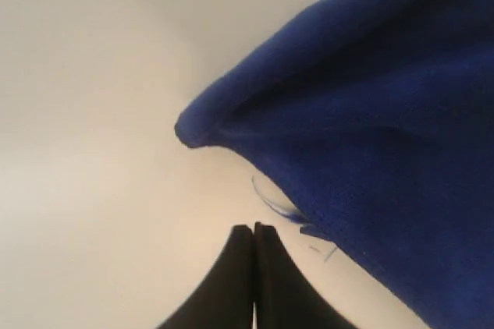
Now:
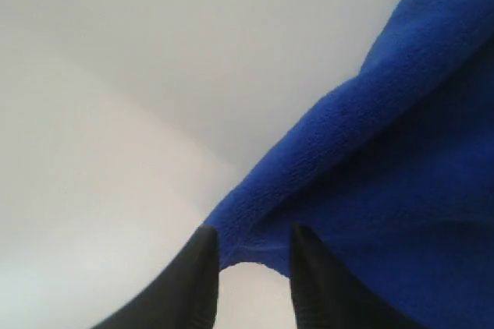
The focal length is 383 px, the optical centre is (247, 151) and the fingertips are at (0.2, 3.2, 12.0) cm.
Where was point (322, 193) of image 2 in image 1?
[290, 89]
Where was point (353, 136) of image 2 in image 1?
[327, 42]
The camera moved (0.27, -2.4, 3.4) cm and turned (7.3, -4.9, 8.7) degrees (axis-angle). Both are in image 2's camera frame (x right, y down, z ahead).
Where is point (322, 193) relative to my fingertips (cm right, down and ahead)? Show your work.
In image 1: (290, 89)
Lens distortion: small
With the camera's turn undone = (290, 89) rotated by (-7.3, 4.9, -8.7) degrees = (316, 129)
Disparity in y = 129 - 193 = -64 px
Pixels from centre = 129 - 151 = -22 px
Depth = (focal length * move down - pixels from centre * move ahead) / disparity = (383 * (-2.4) - (-22) * 3.4) / (-64) = (-919.2 - (-74.8)) / (-64) = -844.4 / (-64) = 13.2 cm
Right of the camera = (x - centre x) * depth / focal length = (322 - 247) * 13.2 / 383 = 2.6 cm
Down from the camera = (y - centre y) * depth / focal length = (193 - 151) * 13.2 / 383 = 1.4 cm
From the fingertips = (right, down, depth) - fingertips = (2.6, 1.4, 13.2) - (0.2, 3.2, 12.0) = (2.4, -1.8, 1.2) cm
Between the fingers? no
